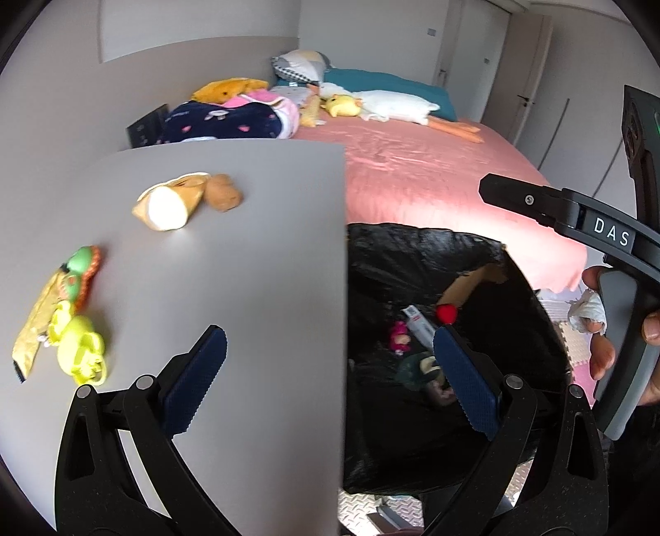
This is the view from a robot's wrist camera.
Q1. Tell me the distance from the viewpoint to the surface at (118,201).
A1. 10.2in.

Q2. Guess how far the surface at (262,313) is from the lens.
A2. 7.3in.

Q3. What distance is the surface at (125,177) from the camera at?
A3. 11.7in.

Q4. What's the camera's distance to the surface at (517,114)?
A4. 69.1in.

